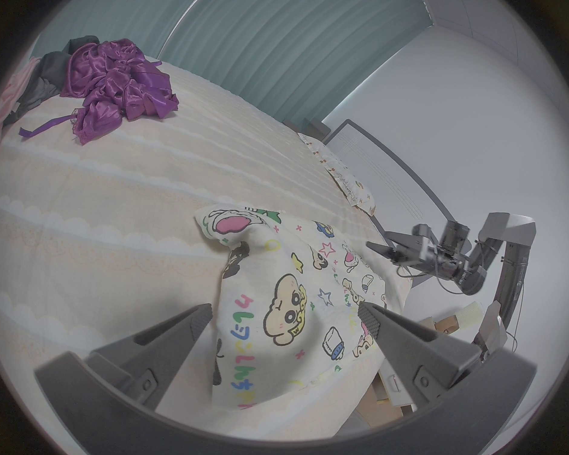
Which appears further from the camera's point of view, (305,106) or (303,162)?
(305,106)

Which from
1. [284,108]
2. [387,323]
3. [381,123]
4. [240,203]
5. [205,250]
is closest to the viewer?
[387,323]

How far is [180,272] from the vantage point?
107mm

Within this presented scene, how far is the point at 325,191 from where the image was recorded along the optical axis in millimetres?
573

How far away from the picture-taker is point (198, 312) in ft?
0.241

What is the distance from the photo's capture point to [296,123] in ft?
5.106

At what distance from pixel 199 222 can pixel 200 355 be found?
11.3cm

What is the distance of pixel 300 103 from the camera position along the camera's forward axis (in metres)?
1.344

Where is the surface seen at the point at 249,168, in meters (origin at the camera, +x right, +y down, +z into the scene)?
(-0.067, -0.113, 0.284)

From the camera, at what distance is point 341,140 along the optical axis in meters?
1.332

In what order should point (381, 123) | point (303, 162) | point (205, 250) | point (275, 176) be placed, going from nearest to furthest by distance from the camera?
point (205, 250) → point (275, 176) → point (303, 162) → point (381, 123)

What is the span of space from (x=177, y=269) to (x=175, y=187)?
0.097 m

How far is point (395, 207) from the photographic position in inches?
36.91

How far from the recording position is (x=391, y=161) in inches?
38.49

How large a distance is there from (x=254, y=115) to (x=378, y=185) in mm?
958

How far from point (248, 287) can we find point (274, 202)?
19.3 centimetres

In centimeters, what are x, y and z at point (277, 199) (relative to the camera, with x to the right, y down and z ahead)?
(-1.3, -5.0, 28.2)

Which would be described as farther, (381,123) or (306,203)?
(381,123)

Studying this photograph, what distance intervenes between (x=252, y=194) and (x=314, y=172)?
1.669 feet

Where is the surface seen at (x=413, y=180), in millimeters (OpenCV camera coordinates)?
(884, -328, 859)

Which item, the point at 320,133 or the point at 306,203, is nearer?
the point at 306,203

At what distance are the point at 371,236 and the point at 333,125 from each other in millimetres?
1354

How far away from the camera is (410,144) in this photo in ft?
2.909
